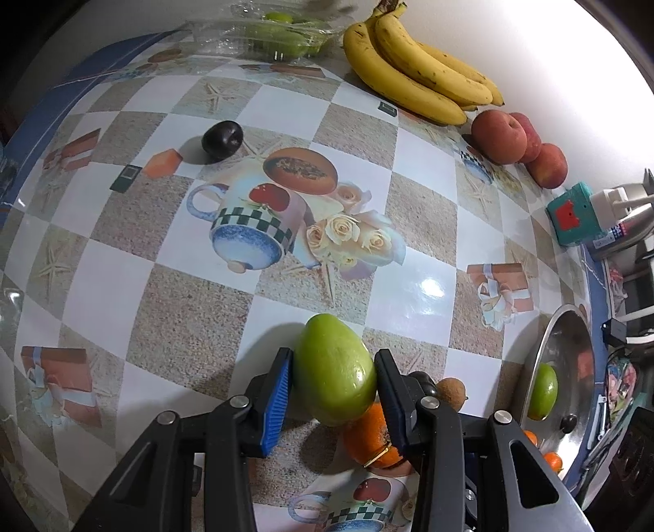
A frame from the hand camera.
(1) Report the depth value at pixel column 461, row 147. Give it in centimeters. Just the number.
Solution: 22.5
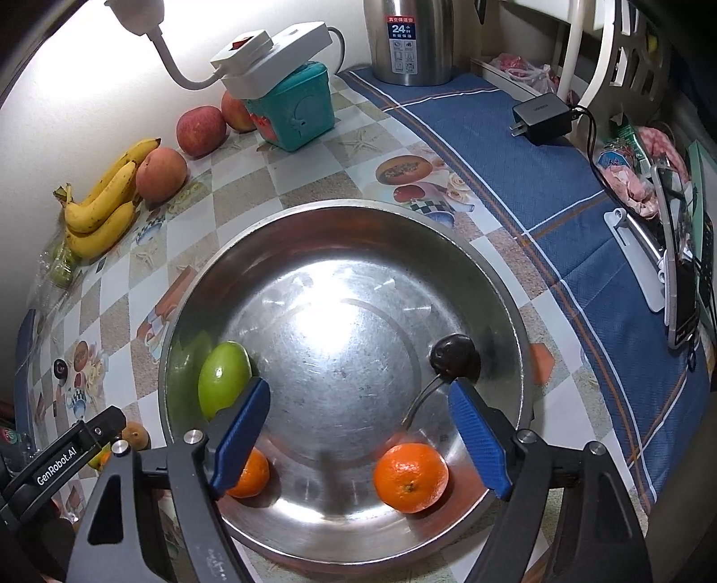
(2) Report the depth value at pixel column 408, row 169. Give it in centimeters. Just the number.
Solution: 22.7
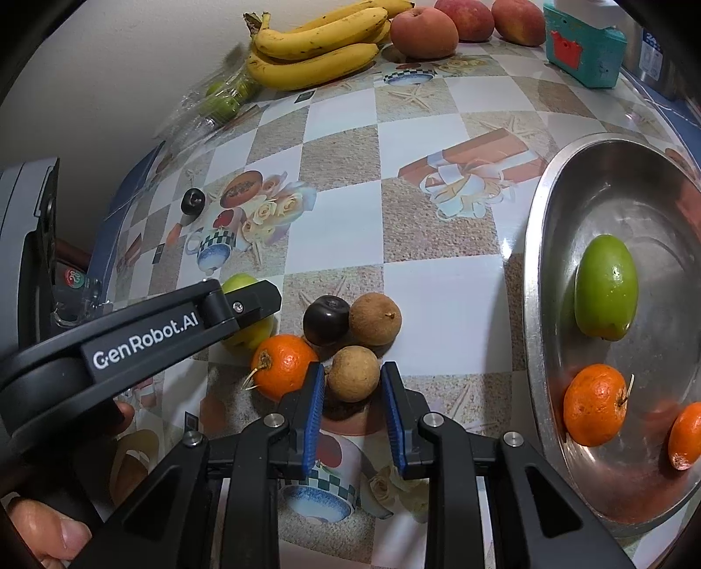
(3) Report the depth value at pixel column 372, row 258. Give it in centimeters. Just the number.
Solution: 15.5
